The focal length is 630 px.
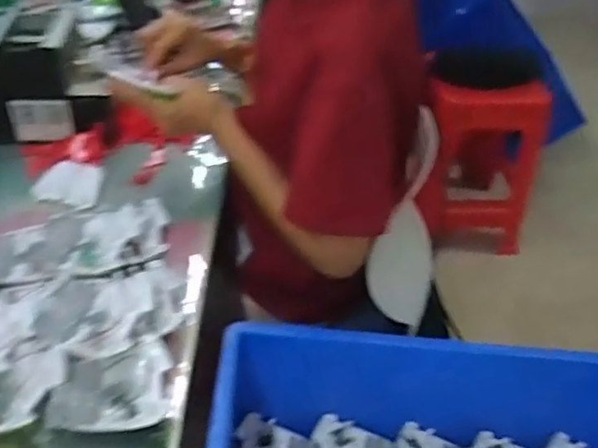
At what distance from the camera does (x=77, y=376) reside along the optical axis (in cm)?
56.7

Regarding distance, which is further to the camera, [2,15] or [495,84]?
[495,84]

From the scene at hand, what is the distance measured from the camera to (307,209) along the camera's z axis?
697 mm

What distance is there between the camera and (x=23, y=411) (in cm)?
52.9

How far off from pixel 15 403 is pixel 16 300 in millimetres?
130

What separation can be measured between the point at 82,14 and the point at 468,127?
112.1 cm

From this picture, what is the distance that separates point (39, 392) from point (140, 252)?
20.2 cm

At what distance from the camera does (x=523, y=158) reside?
173.3cm

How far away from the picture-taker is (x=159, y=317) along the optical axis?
63.0 cm

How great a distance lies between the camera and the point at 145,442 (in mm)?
546

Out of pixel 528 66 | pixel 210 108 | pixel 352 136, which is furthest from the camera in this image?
pixel 528 66

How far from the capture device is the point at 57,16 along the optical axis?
2.879 feet

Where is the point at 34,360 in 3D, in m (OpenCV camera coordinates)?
(-0.251, 0.129, 0.573)

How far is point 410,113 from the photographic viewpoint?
2.237 ft

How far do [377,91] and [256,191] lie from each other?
0.201 m

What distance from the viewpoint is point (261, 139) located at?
77.3 cm

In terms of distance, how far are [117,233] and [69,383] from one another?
183mm

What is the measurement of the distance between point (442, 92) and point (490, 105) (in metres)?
0.146

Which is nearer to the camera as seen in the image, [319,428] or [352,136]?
[352,136]

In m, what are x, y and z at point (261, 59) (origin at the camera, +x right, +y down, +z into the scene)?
(-0.046, -0.188, 0.753)

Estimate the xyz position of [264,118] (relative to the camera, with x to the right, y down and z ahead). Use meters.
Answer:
(-0.042, -0.122, 0.760)

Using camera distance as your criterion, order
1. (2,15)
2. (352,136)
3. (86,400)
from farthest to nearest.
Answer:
(2,15)
(352,136)
(86,400)

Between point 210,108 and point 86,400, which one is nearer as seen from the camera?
point 86,400
